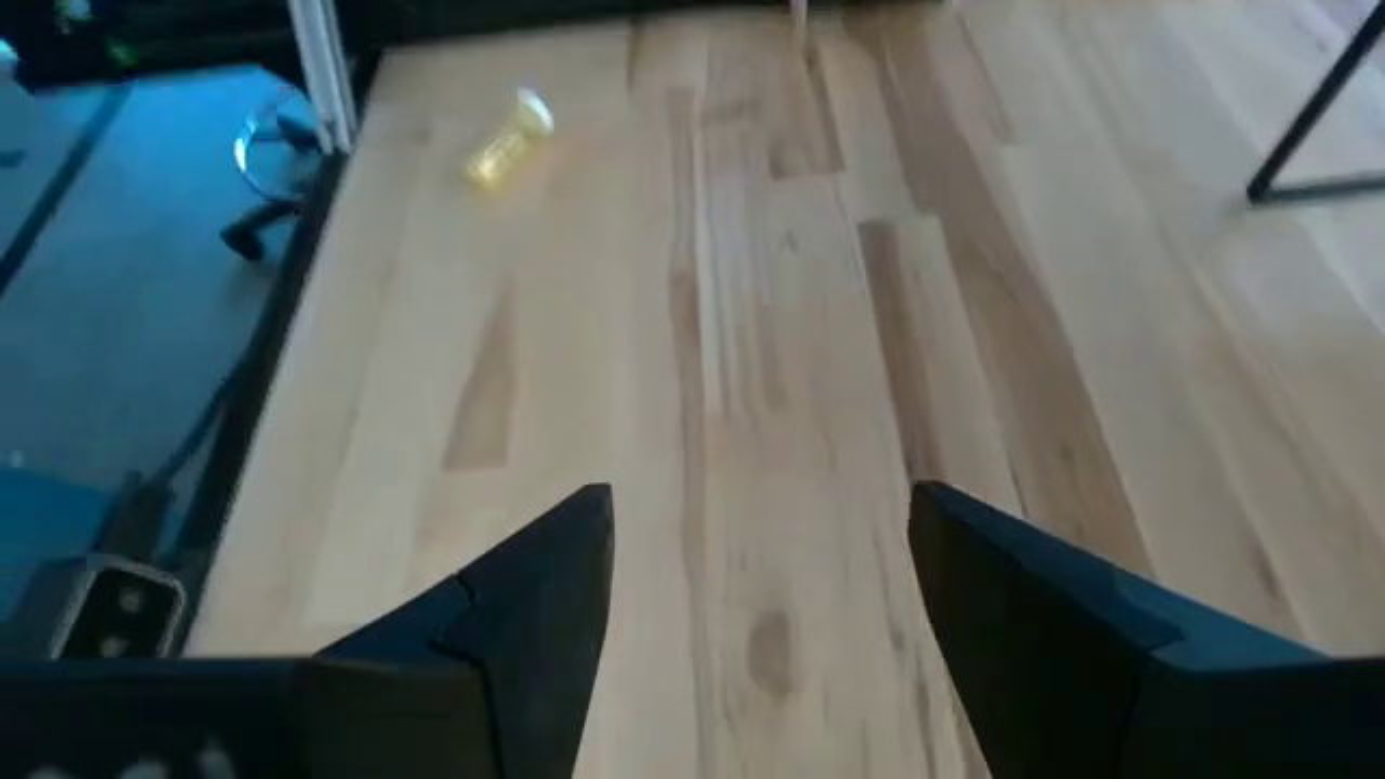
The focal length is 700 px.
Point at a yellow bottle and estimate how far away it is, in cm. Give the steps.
Location: (526, 128)
Opposite edges: (470, 176), (542, 104)
Apparent size = √((542 − 470)² + (176 − 104)²) = 102 px
Actual size ≈ 6.2 cm
Distance = focal length × actual size / apparent size = 700 × 6.2 / 102 = 42.5 cm
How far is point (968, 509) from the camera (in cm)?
9.4
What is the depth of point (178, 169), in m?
1.747
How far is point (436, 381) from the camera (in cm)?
35.6
